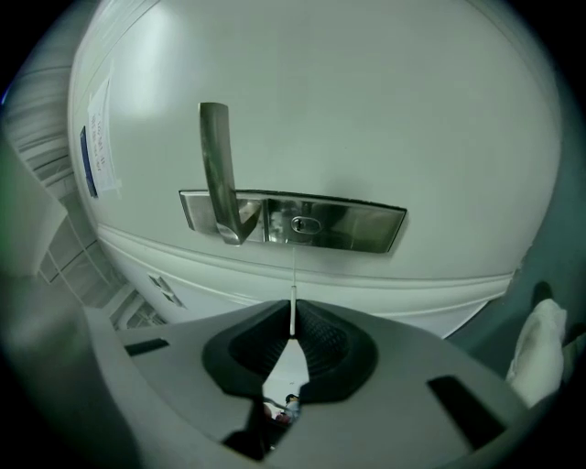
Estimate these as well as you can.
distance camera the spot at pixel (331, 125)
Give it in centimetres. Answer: Depth: 12.0 cm.
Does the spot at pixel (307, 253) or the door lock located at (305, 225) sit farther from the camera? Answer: The spot at pixel (307, 253), it's more distant.
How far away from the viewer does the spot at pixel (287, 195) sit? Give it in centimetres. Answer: Close to 16.1 cm.
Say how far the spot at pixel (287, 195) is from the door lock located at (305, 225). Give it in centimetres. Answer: That's roughly 4.4 cm.
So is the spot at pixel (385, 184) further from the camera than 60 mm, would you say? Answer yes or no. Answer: Yes.
